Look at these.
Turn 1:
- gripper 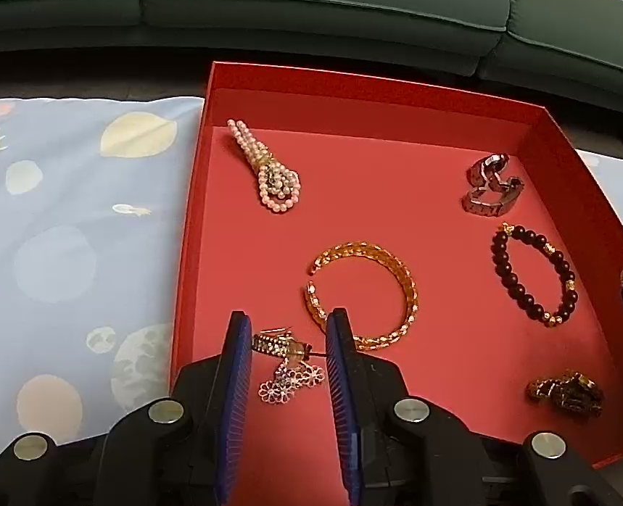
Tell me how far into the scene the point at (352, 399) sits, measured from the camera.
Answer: About 8.7 centimeters.
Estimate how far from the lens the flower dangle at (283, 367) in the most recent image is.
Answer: About 19.0 centimeters.
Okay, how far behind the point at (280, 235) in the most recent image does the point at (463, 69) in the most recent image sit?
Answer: About 63.4 centimeters.
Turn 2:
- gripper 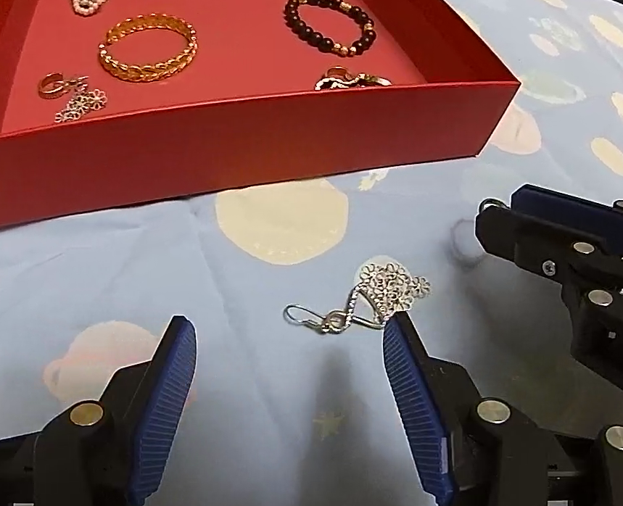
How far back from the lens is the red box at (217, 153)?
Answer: About 16.0 centimeters.
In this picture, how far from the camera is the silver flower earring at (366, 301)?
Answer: About 16.8 centimeters.
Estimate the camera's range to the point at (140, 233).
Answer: About 16.7 centimeters.
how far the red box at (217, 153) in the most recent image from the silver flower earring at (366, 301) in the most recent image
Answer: About 7.8 centimeters.
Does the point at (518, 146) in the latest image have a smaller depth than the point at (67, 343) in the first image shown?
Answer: No.
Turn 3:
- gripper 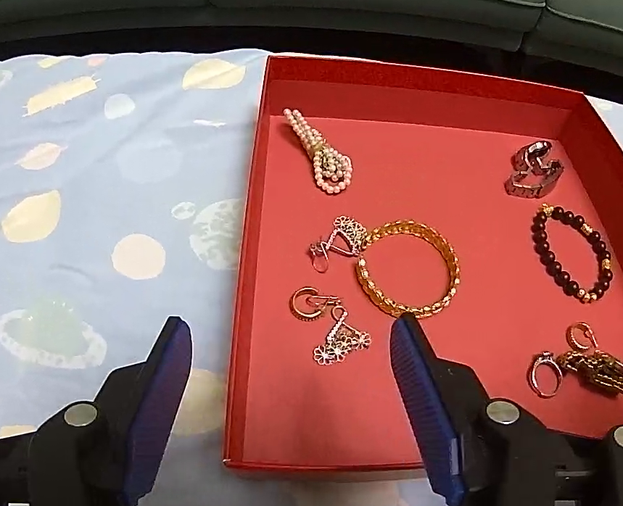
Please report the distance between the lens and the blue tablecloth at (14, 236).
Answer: About 23.3 centimeters.
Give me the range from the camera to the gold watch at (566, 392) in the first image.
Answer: About 19.1 centimeters.
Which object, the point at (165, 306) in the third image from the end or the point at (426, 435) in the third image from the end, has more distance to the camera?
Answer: The point at (165, 306) in the third image from the end.
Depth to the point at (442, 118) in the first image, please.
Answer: About 29.2 centimeters.
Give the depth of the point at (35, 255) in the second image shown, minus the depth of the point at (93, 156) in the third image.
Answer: -12.2 centimeters.
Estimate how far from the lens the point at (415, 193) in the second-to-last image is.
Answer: About 20.0 centimeters.
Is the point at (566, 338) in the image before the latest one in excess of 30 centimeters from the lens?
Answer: No.
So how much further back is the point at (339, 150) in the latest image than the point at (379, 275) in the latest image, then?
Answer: About 5.6 centimeters.
